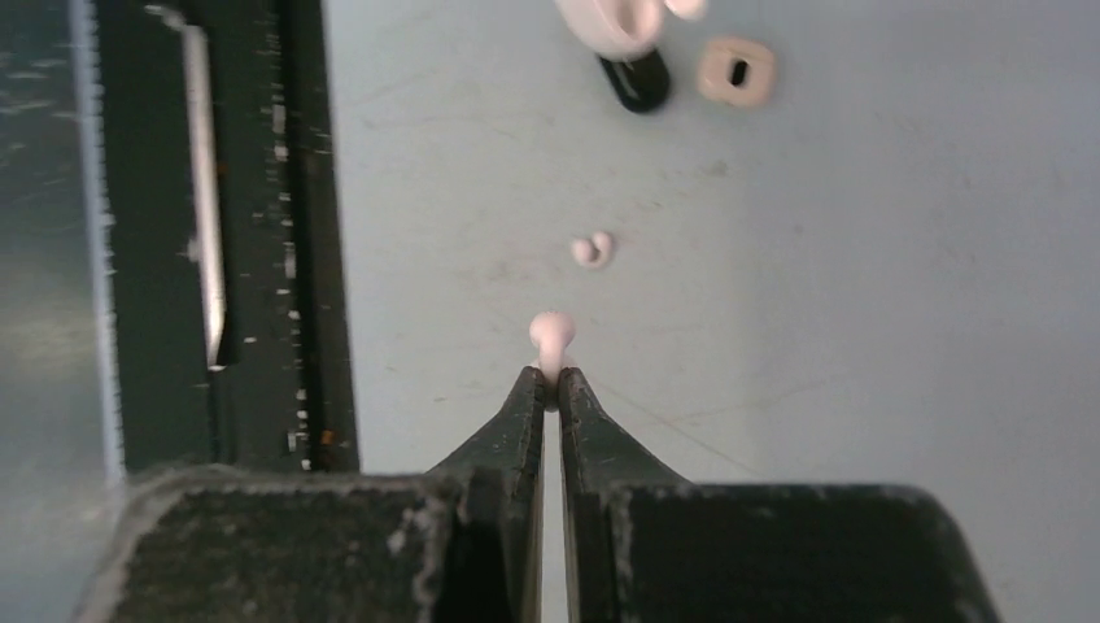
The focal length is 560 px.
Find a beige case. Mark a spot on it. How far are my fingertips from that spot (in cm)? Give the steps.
Where the fingertips would meet: at (551, 379), depth ≈ 14.9 cm
Beige case: at (727, 51), depth ≈ 37.8 cm
Forward = object depth - fingertip depth = 37.8 - 14.9 = 22.9 cm
Right of the fingertips ≈ 11.8 cm
Down from the fingertips ≈ -19.5 cm
Straight-line distance = √(forward² + right² + down²) = √(22.9² + 11.8² + (-19.5)²) = 32.3 cm
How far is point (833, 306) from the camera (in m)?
0.400
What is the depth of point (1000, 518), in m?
0.402
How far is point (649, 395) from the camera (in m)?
0.390
